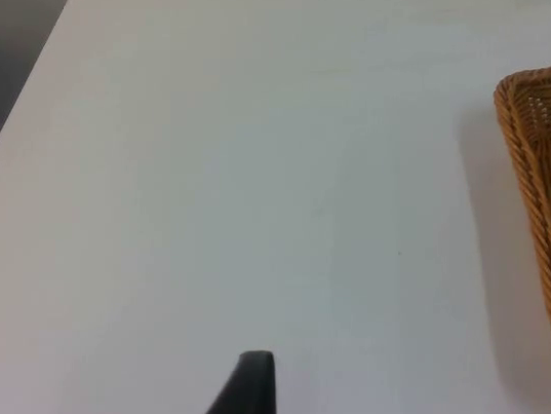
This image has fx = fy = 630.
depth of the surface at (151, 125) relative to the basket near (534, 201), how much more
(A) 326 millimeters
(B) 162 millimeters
B

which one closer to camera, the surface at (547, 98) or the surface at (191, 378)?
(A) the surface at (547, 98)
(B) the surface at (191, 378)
B

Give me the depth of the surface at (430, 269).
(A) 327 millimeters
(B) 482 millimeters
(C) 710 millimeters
B

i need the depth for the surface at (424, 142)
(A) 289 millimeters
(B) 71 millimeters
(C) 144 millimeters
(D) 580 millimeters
D

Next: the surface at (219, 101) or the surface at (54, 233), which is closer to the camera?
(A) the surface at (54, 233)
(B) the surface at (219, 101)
A

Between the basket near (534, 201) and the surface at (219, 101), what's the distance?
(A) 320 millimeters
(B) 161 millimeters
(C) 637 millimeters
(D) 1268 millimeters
A

